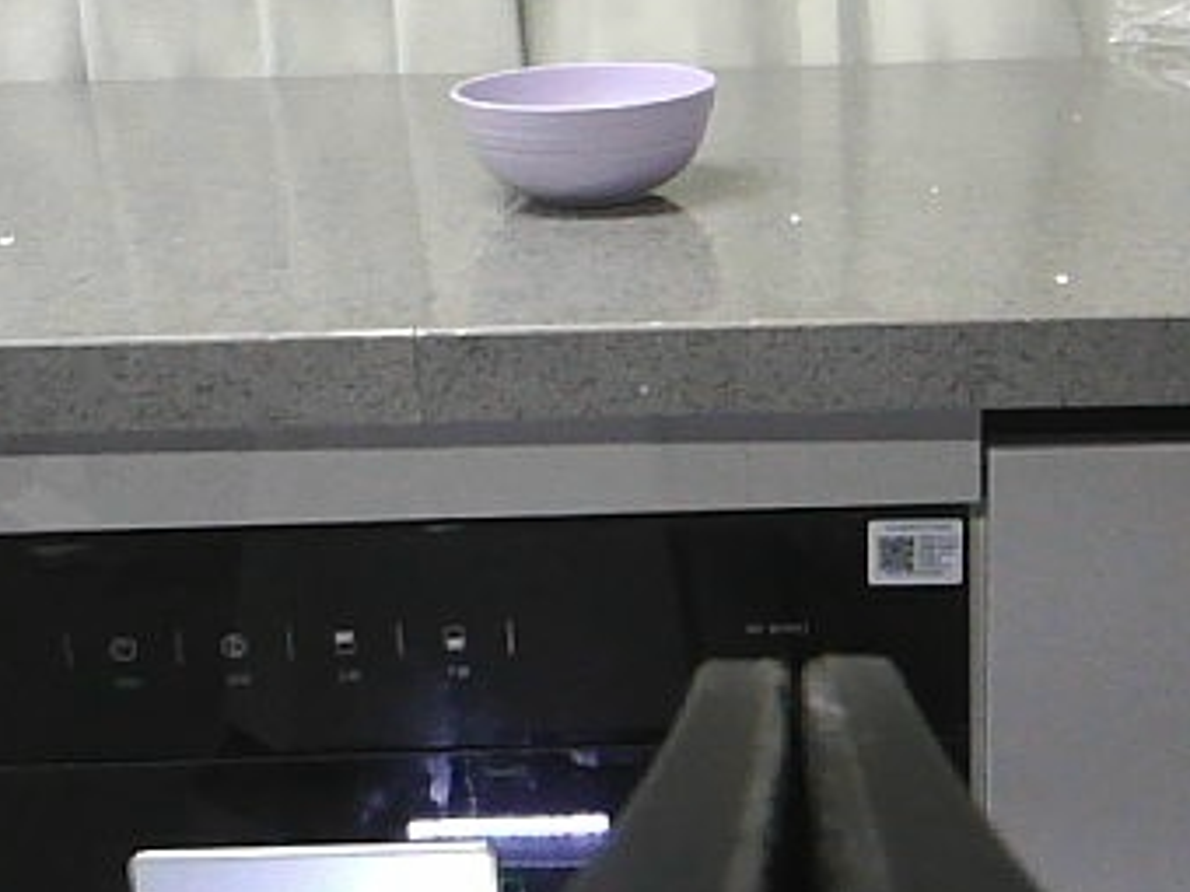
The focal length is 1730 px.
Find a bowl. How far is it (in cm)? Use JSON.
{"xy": [565, 131], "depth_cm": 84.7}
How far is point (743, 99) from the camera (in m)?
1.157
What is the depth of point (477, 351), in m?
0.679
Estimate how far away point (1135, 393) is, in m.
0.701
